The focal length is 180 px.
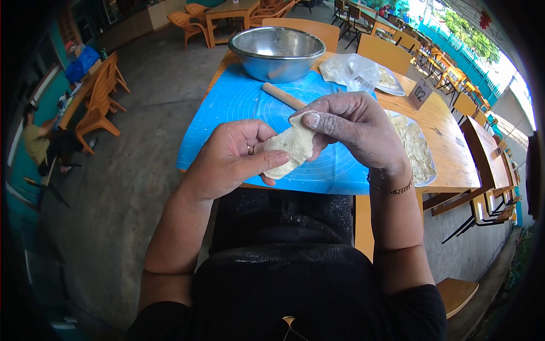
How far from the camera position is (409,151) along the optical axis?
1.215 ft

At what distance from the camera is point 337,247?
0.830 feet

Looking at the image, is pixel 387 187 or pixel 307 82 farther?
pixel 307 82

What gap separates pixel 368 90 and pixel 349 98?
1.280 ft

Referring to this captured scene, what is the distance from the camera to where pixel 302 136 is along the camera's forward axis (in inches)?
7.07

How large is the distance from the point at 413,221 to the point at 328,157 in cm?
21.5

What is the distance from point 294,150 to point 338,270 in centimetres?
17.6

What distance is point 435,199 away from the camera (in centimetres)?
83.0

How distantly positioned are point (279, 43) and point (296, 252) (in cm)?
63.9

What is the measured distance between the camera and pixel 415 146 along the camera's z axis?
0.382m

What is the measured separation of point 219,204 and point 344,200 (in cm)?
38.8

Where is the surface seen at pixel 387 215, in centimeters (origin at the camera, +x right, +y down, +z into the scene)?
(16.4, 5.8, 20.7)

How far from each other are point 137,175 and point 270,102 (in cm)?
134.7

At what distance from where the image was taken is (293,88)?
17.33 inches

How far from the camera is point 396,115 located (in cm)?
40.8

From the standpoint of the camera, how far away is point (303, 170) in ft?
1.114

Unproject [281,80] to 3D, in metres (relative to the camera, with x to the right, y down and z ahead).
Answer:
(0.023, -0.261, 0.434)

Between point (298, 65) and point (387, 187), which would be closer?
point (387, 187)

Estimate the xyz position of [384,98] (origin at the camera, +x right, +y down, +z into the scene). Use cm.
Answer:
(38.2, -26.1, 47.0)

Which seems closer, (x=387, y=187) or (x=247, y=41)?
(x=387, y=187)

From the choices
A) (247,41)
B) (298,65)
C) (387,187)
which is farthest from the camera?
(247,41)

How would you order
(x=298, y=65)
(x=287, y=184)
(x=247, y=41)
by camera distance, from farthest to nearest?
(x=247, y=41) → (x=298, y=65) → (x=287, y=184)

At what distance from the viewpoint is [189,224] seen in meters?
0.187
